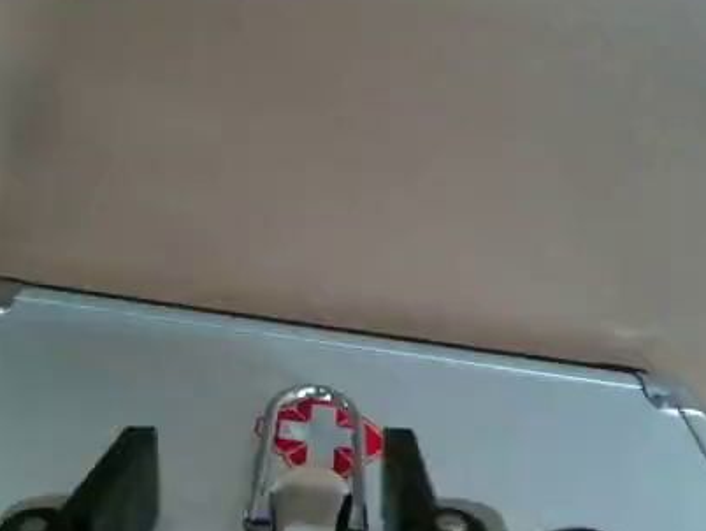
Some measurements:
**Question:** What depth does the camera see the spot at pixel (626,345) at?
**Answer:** 23.5 cm

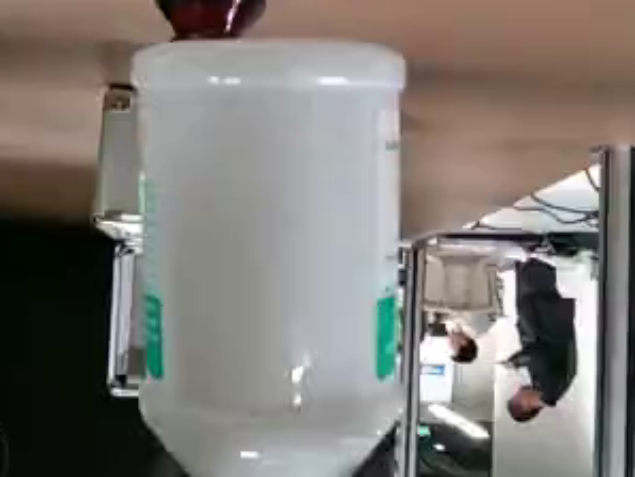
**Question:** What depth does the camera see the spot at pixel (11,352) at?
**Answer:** 185.5 cm

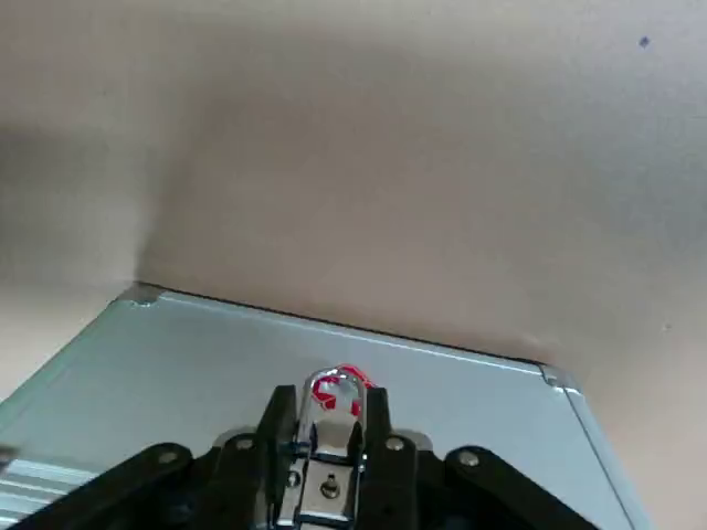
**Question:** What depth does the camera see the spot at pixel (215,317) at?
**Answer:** 21.9 cm

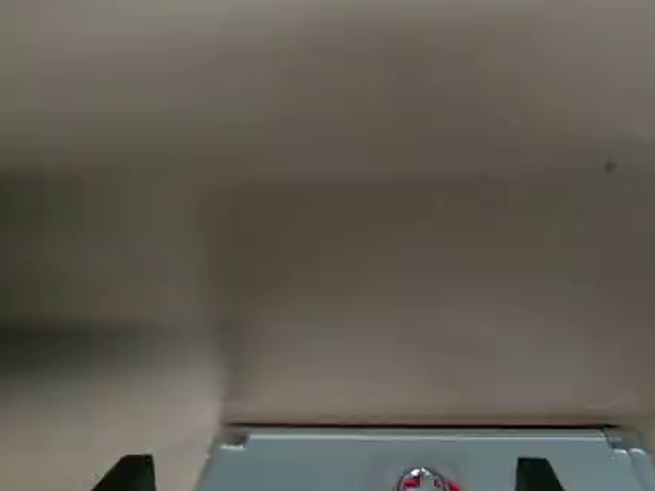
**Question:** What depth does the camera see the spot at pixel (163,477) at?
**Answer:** 39.9 cm

